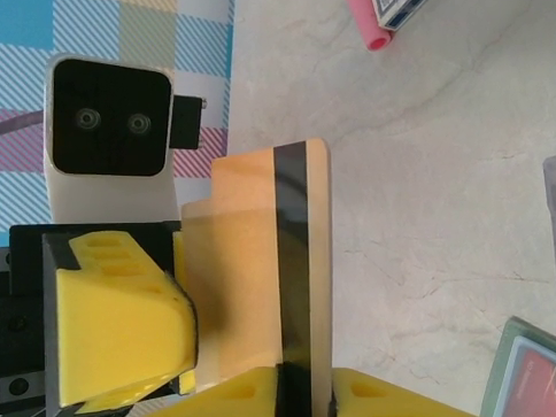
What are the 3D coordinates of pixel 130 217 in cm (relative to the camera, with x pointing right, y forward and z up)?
(-5.8, 18.1, -0.4)

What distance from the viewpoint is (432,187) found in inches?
13.78

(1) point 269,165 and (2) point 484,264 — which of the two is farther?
(2) point 484,264

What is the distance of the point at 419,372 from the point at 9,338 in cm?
30.5

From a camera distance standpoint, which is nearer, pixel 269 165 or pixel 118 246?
pixel 269 165

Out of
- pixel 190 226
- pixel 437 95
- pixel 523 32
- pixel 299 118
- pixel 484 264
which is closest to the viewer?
pixel 190 226

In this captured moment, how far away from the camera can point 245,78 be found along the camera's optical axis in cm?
67.7

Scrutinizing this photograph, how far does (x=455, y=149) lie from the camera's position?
1.084 ft

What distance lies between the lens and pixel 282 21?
0.571 m

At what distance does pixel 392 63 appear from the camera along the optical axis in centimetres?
39.1

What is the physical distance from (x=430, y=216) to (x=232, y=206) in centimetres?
27.7

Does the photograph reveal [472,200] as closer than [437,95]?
Yes

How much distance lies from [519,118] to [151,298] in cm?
26.8

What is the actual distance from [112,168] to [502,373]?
0.884ft

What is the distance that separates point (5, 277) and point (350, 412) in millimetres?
145

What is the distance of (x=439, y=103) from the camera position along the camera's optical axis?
0.344 m

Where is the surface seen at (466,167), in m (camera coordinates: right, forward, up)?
(0.137, 0.321, 0.030)

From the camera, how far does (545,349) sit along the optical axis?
0.849 feet

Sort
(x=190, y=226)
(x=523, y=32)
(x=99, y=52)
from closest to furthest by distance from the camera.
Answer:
(x=190, y=226)
(x=523, y=32)
(x=99, y=52)

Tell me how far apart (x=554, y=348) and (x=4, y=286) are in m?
0.285

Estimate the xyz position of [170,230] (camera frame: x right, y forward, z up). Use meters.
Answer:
(-0.040, 0.172, -0.008)

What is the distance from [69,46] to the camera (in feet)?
2.213

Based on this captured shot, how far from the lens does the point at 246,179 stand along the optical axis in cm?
10.2
